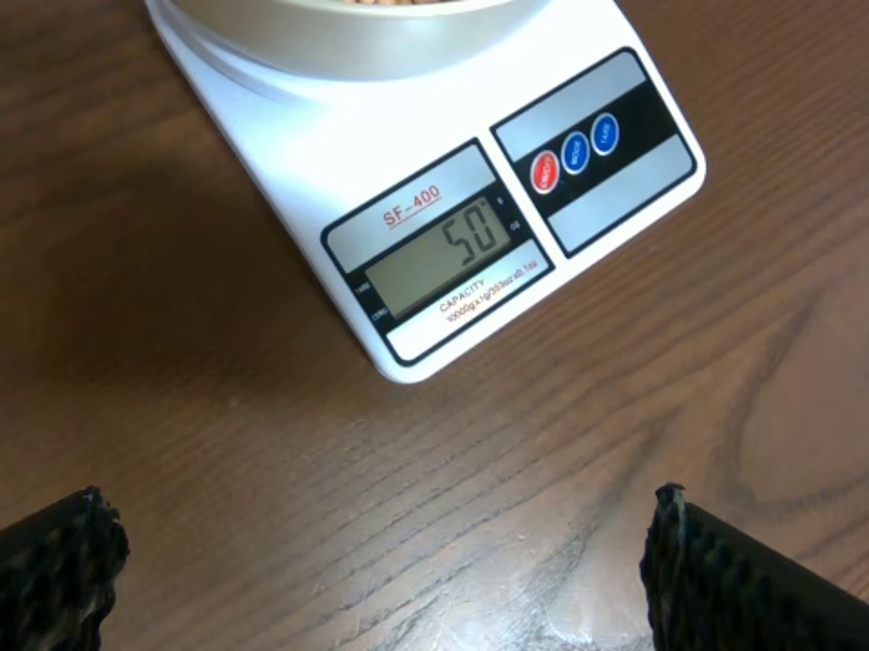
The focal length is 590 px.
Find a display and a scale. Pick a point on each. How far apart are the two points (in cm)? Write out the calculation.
Display: pixel (449, 250), depth ≈ 20.6 cm
Scale: pixel (462, 179), depth ≈ 20.8 cm
Difference across the image ≈ 2.6 cm
Depth difference = 20.8 - 20.6 = 0.2 cm
Distance = √(difference across the image² + depth difference²) = √(2.6² + 0.2²) = 2.6 cm
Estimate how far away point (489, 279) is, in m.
0.209
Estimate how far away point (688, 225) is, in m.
0.242
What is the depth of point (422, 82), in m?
0.205
